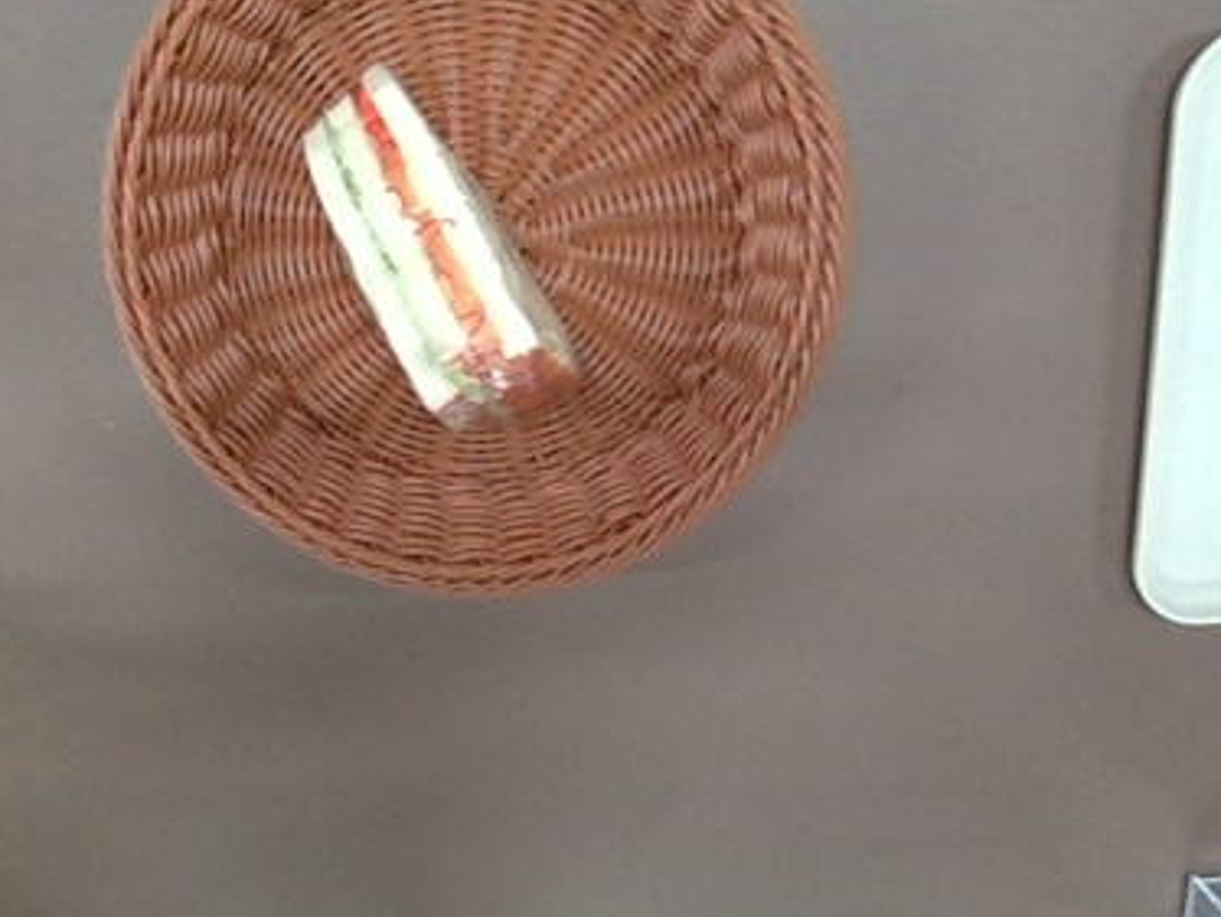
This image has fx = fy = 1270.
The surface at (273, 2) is 3.1 centimetres above the work surface.
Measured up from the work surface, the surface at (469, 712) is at 0.0 centimetres.
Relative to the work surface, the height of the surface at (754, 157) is 2.5 centimetres.
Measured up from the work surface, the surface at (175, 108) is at 4.5 centimetres.
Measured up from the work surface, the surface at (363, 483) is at 2.3 centimetres.
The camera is 56.8 centimetres above the work surface.
